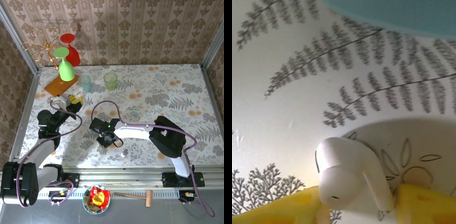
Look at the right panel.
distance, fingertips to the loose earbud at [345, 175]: 0.7 inches
